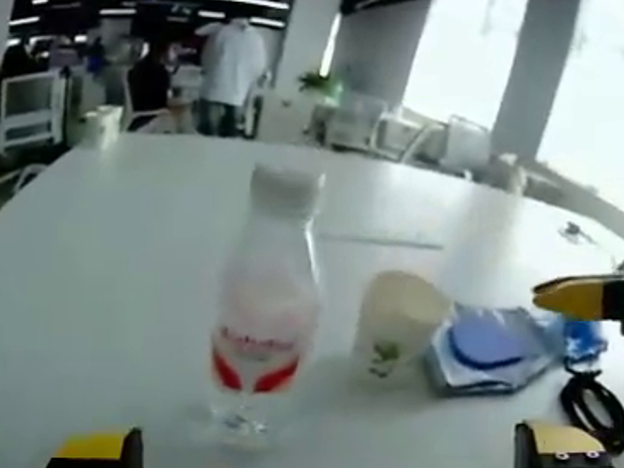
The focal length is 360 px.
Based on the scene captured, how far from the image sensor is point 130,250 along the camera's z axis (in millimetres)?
390

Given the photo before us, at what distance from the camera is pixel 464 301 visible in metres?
0.444

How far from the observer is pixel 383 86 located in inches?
191.97

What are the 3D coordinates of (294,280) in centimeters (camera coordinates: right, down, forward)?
(-0.7, 2.0, 15.8)

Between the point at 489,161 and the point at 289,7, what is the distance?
13.873 ft

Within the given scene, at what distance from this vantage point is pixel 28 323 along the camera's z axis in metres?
0.245

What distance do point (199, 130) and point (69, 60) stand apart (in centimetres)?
149.9

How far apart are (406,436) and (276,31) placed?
6158 millimetres

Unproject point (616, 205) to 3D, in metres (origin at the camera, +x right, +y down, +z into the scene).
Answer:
(2.021, -0.262, 1.795)

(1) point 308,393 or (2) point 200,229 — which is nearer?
(1) point 308,393

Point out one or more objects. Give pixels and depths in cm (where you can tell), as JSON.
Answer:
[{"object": "counter", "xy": [79, 284], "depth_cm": 31.2}, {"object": "cable", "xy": [595, 409]}, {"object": "packet", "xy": [489, 349], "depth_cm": 33.8}, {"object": "clear bottle", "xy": [260, 304]}, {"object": "paper cup", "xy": [397, 323], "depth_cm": 24.6}]

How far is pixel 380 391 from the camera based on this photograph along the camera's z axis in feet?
0.905

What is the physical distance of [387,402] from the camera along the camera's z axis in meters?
0.266

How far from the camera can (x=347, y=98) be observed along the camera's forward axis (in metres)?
3.213

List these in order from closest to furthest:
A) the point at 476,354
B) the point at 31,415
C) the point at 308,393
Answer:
the point at 31,415 → the point at 308,393 → the point at 476,354

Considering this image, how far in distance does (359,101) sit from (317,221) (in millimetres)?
2939

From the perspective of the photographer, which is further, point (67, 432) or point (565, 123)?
point (565, 123)

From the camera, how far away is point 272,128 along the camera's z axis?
121.66 inches
